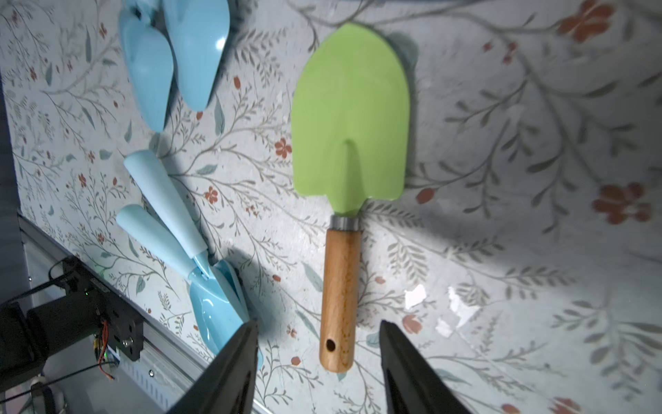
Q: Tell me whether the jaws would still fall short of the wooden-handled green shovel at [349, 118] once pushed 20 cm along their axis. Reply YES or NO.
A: NO
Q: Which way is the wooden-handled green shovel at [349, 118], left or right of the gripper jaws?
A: right
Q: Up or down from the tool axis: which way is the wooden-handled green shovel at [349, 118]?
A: up
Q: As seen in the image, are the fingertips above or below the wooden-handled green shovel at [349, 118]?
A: below
